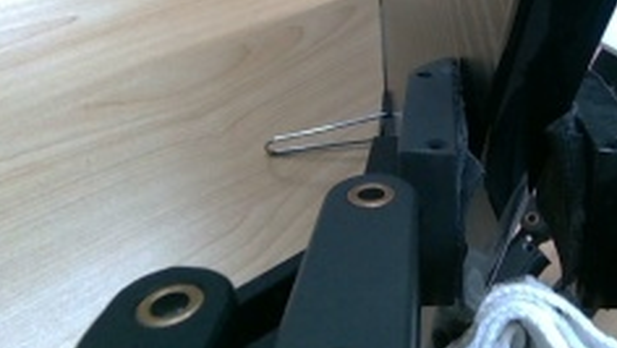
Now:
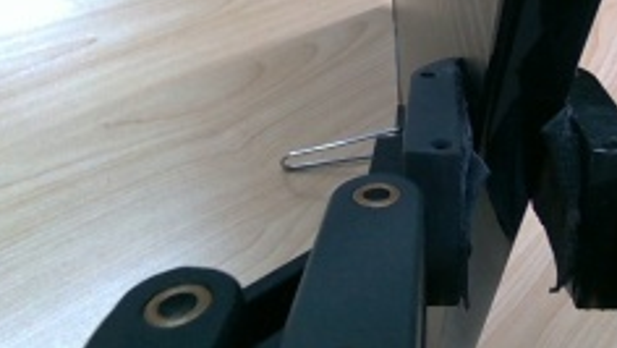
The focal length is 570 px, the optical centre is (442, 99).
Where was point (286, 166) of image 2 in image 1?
[270, 150]
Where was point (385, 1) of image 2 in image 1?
out of view
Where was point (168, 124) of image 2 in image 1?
[150, 106]
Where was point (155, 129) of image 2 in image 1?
[137, 111]
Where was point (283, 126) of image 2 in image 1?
[268, 110]
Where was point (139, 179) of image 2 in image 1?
[120, 161]
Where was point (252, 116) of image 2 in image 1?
[236, 99]
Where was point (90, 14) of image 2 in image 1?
out of view
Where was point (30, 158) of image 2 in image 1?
[6, 138]
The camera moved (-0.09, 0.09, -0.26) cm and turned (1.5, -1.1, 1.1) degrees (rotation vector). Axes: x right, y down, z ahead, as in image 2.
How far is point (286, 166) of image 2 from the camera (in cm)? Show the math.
In image 1: (270, 150)
Lens distortion: small
With the camera's turn undone = (270, 150) rotated by (-1.5, 1.1, -1.1) degrees = (283, 168)
Parallax in x = 283 - 286 = -3 px, too small to triangulate
Estimated depth ~ 32.5 cm
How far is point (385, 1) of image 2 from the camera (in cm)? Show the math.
In image 1: out of view, so can't triangulate
Estimated depth ~ 45.1 cm
